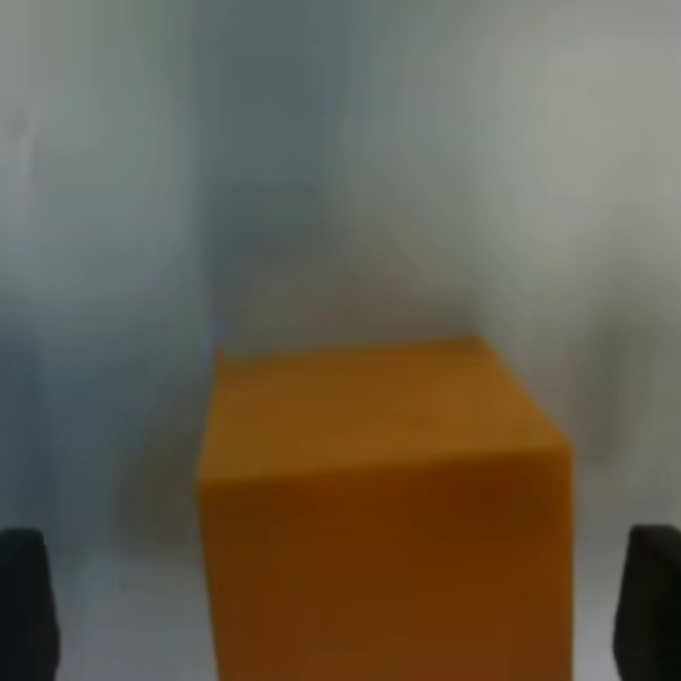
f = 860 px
**Question:** Give the horizontal offset in the image from the fingertips to the small orange cube near 382,497. Tell me briefly.
**Answer:** 0.3 centimeters right, more or less.

**Question:** Along the gripper frame's vertical axis, how far is the small orange cube near 382,497 from where the gripper points? Tell me briefly.
**Answer:** 2.5 centimeters up.

